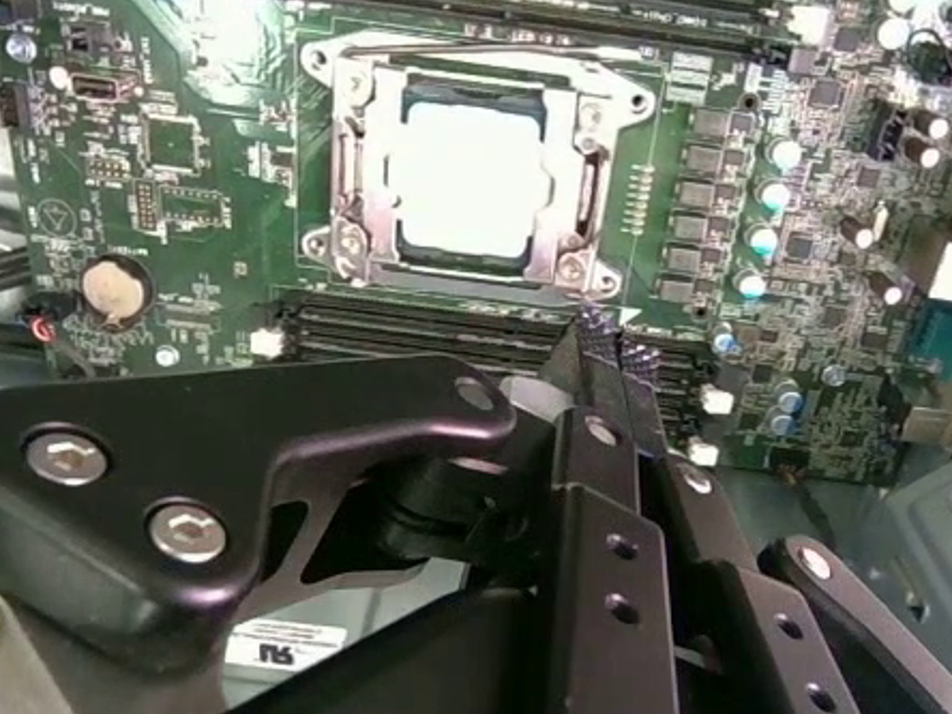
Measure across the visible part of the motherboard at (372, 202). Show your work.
Real span ≈ 28.9 cm
Edges: (22, 202), (944, 202)
Span in the image = 944 − 22 = 922 px
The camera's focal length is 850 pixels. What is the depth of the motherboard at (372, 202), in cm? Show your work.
Depth = focal length × real span ÷ span in the image = 850 × 28.9 ÷ 922 = 26.6 cm
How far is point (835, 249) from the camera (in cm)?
26.7
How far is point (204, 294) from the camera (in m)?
0.28
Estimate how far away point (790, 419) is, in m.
0.29
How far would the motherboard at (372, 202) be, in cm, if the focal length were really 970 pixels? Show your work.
Depth = focal length × real span ÷ span in the image = 970 × 28.9 ÷ 922 = 30.4 cm
